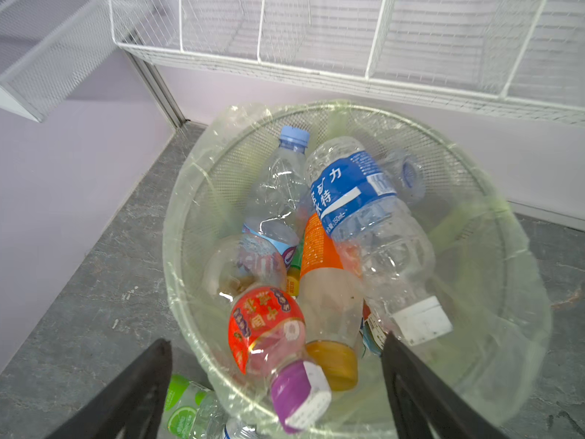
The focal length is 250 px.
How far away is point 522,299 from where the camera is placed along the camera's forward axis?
16.5 cm

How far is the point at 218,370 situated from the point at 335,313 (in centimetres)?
9.5

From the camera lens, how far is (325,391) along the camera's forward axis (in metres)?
0.14

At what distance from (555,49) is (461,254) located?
0.940 feet

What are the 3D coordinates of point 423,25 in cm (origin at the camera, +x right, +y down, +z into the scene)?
(17.0, -23.9, 33.0)

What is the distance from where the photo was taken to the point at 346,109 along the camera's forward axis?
26.0cm

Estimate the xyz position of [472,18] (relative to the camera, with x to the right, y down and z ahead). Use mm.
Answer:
(216, -228, 308)

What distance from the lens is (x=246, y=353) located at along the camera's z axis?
6.17 inches

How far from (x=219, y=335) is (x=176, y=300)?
0.04m

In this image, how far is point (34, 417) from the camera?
1.359 ft

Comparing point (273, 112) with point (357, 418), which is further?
point (273, 112)

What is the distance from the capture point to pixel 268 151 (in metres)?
0.28

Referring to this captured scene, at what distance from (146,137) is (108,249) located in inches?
11.48

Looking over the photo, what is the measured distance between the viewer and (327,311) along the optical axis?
0.20m

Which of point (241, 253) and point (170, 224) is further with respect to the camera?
point (241, 253)

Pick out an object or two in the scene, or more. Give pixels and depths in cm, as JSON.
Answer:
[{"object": "red-label bottle", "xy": [265, 331], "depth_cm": 15.8}]

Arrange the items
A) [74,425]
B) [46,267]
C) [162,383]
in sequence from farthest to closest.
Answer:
[46,267] → [162,383] → [74,425]

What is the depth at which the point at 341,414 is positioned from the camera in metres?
0.15
